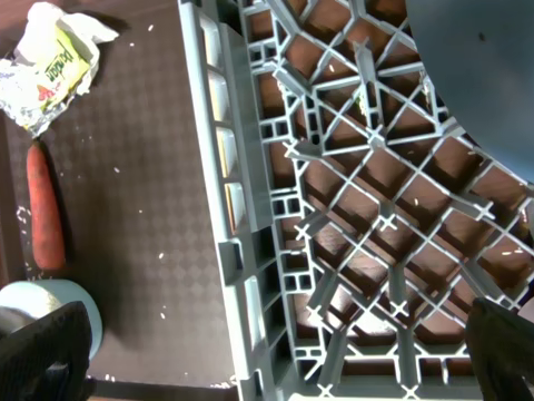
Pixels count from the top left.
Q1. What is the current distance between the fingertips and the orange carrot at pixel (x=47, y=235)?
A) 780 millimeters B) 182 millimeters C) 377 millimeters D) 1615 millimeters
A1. C

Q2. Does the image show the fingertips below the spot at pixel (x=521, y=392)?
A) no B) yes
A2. A

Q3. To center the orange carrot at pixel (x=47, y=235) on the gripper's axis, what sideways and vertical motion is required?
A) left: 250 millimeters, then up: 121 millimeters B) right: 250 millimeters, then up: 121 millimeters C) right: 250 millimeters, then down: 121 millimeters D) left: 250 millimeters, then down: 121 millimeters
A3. D

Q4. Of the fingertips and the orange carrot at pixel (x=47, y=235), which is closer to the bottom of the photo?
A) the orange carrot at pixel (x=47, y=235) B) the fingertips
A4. B

